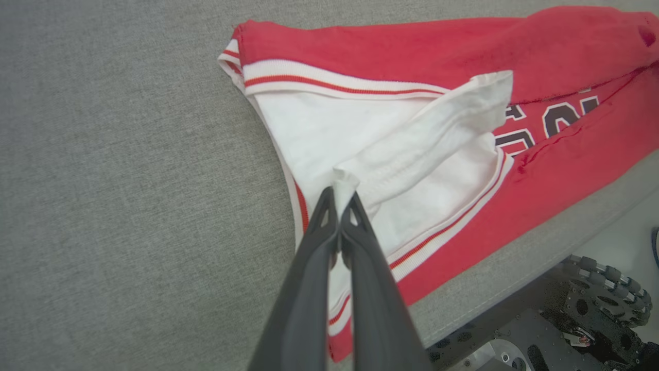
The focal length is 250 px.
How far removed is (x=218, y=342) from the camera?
0.136 meters

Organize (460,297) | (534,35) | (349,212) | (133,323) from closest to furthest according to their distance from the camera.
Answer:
(349,212) → (133,323) → (460,297) → (534,35)

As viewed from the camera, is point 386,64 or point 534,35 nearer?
point 386,64

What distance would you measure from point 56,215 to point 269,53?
0.149 metres

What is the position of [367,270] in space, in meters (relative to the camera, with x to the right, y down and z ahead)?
(0.011, 0.026, 0.070)

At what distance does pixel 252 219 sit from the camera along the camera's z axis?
0.148 metres

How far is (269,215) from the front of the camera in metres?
0.151

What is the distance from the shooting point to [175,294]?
0.443 ft

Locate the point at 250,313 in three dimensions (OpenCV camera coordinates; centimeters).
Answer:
(-4.4, 7.8, 14.1)

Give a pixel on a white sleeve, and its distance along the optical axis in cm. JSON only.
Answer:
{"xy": [412, 154], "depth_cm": 13.3}

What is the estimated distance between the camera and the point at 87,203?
5.28 inches

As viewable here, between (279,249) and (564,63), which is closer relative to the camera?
(279,249)

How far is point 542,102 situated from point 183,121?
27.2cm

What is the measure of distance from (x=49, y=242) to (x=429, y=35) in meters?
0.274

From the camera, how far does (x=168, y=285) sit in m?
0.135

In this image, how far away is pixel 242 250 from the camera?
14.5cm

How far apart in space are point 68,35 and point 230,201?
15.4 centimetres

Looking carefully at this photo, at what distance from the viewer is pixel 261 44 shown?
0.482 feet
